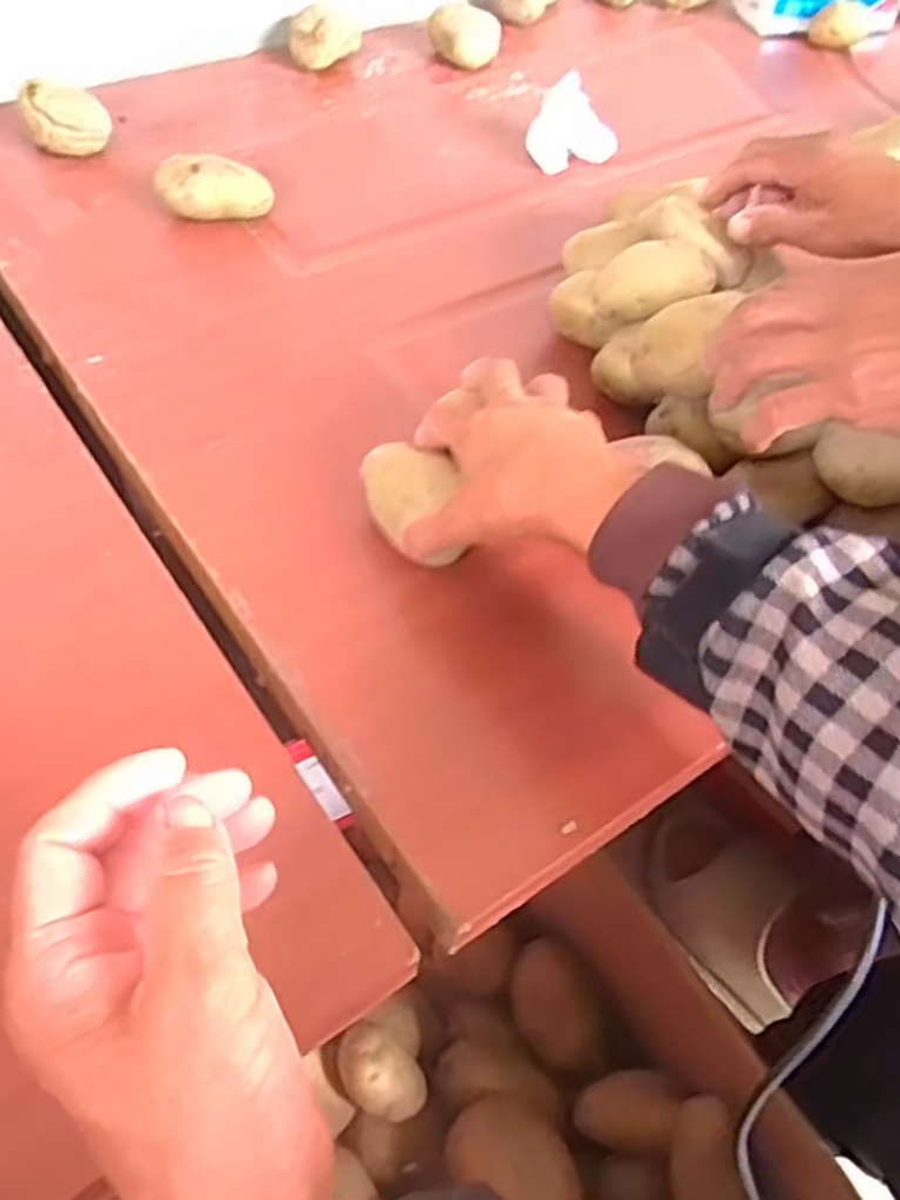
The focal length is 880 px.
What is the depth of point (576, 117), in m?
0.70
